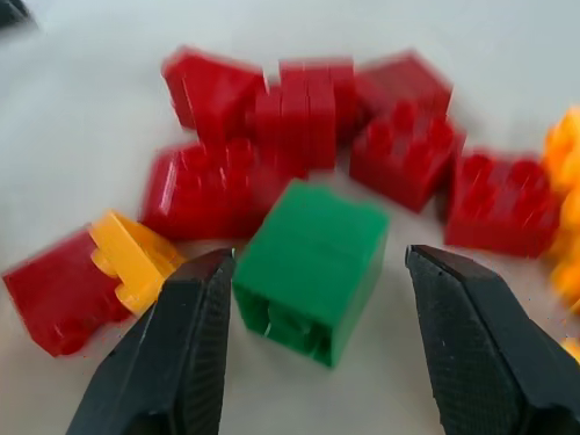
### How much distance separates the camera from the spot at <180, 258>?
The camera is 145mm from the spot at <180, 258>.

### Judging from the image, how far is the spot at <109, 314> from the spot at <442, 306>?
It's about 93mm.

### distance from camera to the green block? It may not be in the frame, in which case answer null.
That's 113mm.

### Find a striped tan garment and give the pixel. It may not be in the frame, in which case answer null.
null

